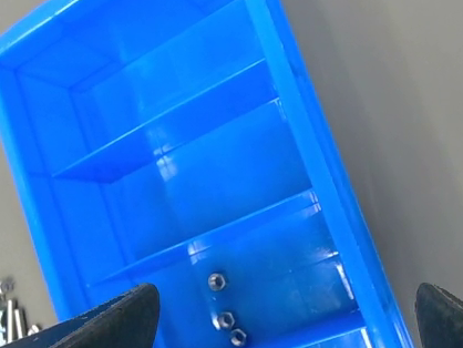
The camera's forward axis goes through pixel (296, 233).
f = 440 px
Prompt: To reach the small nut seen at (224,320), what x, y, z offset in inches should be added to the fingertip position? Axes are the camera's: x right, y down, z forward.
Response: (-2.0, 1.8, 7.0)

